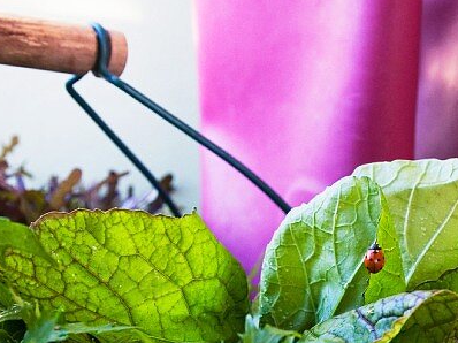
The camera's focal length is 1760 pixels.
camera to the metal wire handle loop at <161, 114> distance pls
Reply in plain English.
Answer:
The metal wire handle loop at <161, 114> is at a depth of 705 millimetres.
